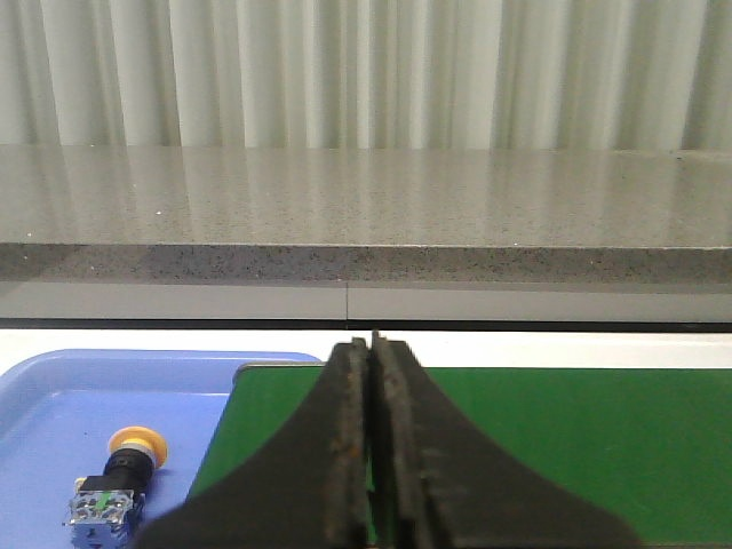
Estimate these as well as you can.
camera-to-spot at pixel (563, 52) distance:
1031 mm
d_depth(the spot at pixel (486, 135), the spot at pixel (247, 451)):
774 mm
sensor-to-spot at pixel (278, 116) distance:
1099 mm
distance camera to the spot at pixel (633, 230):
605 mm
